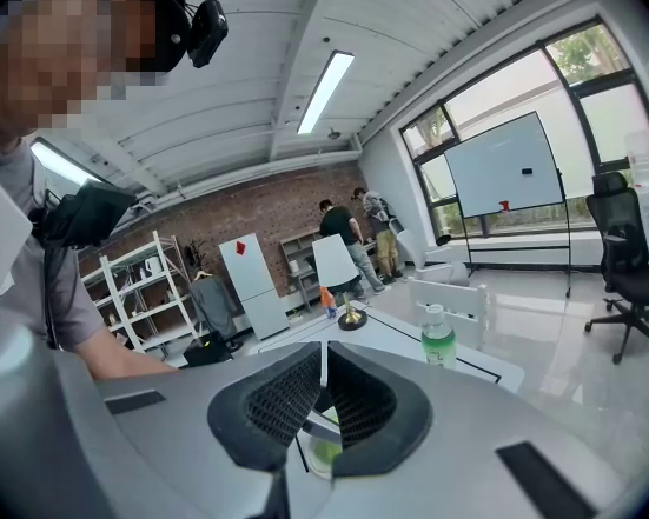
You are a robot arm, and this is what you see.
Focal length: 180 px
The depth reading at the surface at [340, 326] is 0.71 meters.
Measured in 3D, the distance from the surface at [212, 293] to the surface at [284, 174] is 2.37 meters.
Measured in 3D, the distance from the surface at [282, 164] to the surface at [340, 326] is 2.76 meters.
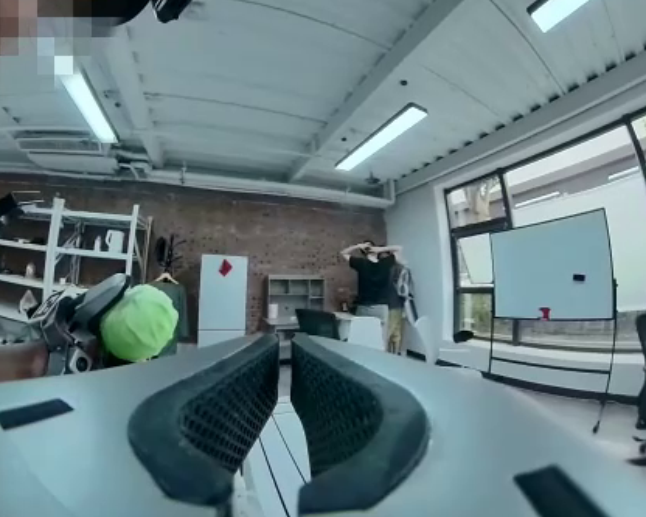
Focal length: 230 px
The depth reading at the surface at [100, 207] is 2.23 meters.
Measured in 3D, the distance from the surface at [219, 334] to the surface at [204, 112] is 2.36 meters.
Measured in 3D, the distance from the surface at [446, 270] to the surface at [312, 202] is 2.23 meters.
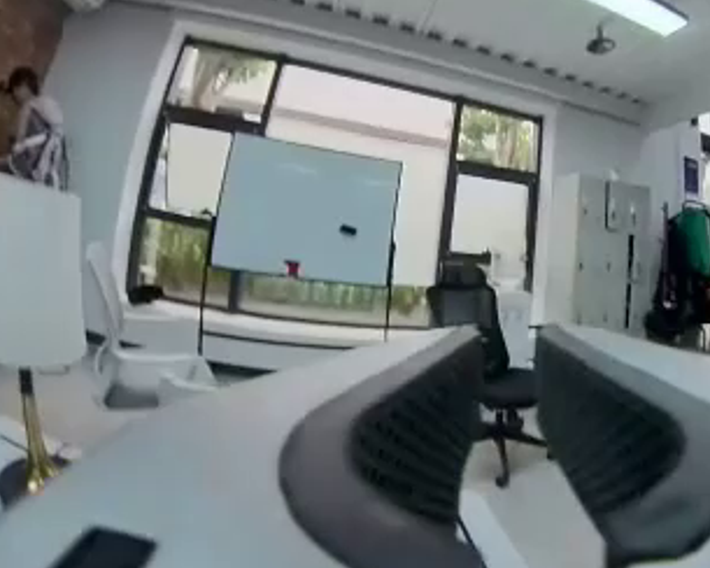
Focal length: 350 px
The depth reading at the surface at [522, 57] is 2.32 meters.
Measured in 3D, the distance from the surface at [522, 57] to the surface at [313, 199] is 2.12 meters.
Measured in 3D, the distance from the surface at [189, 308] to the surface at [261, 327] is 0.63 meters.
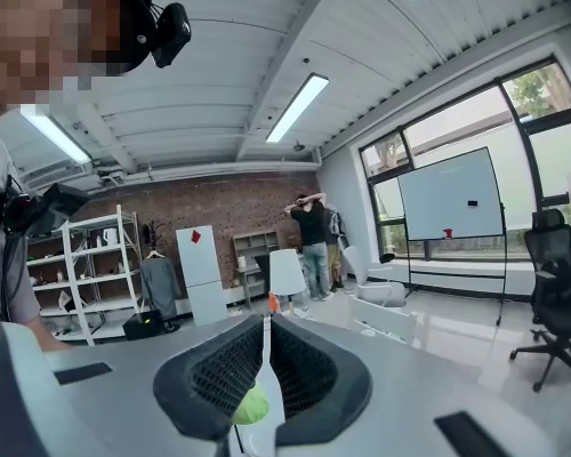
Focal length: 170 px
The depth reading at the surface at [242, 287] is 3.02 meters.
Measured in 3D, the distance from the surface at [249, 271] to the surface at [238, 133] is 2.25 meters.
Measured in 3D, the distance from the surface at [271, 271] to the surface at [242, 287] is 2.56 meters.
